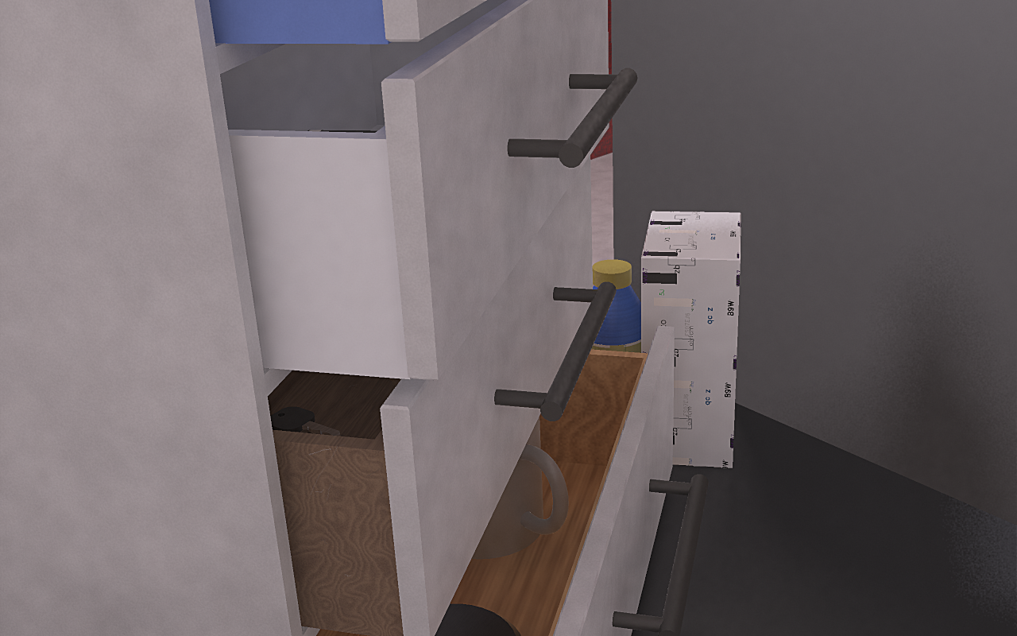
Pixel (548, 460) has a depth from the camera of 717 mm.
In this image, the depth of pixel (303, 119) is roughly 675 mm.
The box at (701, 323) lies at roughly 820 mm from the camera.
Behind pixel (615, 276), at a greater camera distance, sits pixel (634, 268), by 519 mm.
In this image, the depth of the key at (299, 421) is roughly 664 mm.
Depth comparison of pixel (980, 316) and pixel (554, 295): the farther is pixel (980, 316).
